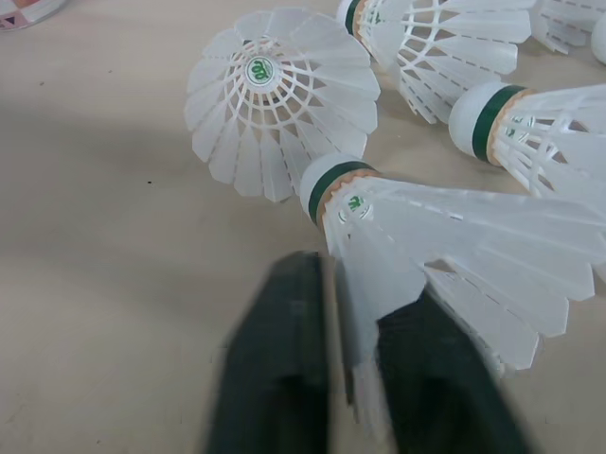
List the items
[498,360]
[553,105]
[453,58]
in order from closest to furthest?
[498,360] < [553,105] < [453,58]

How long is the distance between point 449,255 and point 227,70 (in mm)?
102

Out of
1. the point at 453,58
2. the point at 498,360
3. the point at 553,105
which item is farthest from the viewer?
the point at 453,58

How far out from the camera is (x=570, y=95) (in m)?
0.12

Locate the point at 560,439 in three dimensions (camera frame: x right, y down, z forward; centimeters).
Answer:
(6.1, 5.0, 8.7)

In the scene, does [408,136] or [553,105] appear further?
[408,136]

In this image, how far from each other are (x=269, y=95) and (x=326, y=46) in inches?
1.07

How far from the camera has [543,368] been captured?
96mm

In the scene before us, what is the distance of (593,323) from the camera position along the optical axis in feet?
0.33

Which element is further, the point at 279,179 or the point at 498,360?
the point at 279,179

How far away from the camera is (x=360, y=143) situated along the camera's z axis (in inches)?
5.69

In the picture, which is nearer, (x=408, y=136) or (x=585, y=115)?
(x=585, y=115)

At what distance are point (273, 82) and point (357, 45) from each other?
3.4 centimetres

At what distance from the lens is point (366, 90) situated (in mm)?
140

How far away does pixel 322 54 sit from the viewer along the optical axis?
13.6 centimetres

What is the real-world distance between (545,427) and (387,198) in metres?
0.07

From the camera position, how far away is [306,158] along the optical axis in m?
0.14

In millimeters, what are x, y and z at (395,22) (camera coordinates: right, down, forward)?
(40, -91, 161)

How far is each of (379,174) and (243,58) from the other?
0.214 ft

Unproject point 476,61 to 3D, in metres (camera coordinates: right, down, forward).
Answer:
(0.072, -0.070, 0.152)

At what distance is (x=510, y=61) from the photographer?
151mm

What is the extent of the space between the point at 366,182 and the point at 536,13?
12.8 centimetres

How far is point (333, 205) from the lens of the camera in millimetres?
117
